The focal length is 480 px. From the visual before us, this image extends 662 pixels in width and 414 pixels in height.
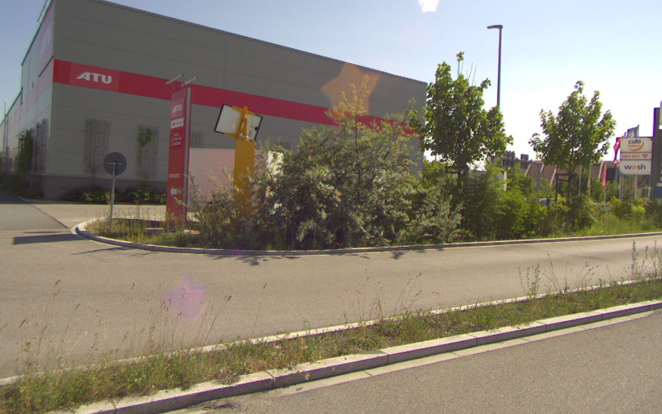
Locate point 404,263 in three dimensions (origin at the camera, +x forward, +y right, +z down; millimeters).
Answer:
(9146, 1339, 1022)

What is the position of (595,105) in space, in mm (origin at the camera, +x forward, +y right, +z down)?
(19166, 10057, -3753)

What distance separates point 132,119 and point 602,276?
67.7 feet

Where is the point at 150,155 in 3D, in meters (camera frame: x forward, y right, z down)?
(23.28, -9.13, -2.48)

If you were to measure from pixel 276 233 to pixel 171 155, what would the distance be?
3.96 metres

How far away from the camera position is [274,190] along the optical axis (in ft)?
35.0

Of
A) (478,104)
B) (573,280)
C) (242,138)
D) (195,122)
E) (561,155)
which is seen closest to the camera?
(573,280)

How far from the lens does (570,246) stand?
41.4 feet

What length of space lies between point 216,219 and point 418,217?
4933 mm

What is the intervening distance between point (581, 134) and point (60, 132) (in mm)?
21941

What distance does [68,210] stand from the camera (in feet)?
53.6

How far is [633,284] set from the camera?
8147 millimetres

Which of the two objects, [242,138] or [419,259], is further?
[242,138]

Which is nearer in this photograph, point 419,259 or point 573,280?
point 573,280

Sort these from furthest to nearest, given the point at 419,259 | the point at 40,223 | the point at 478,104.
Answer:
the point at 478,104 > the point at 40,223 > the point at 419,259

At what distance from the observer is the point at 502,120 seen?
48.8 ft

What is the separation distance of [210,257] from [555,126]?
15.8 meters

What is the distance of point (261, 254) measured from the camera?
9120 millimetres

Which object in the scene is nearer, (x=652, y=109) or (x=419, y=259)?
(x=419, y=259)

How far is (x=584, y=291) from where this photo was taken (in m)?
7.12

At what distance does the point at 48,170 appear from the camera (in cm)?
2036

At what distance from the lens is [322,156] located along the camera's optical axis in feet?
38.5

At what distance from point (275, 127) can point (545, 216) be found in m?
16.2
